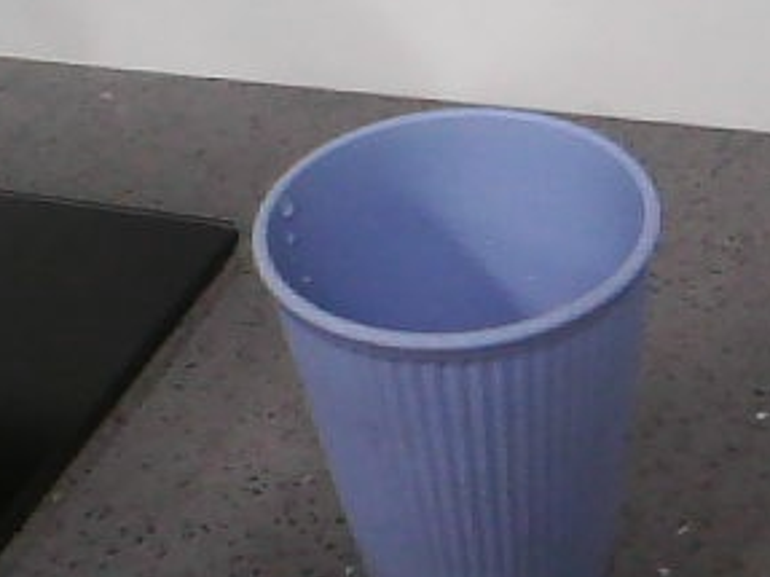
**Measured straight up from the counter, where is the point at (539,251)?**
approx. 7.7 cm

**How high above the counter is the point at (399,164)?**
approx. 9.8 cm

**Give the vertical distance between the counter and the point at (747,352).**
approx. 0.0 cm

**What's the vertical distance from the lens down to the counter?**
approx. 26.0 cm

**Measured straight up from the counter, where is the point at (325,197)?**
approx. 9.9 cm

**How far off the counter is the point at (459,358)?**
approx. 10.4 cm

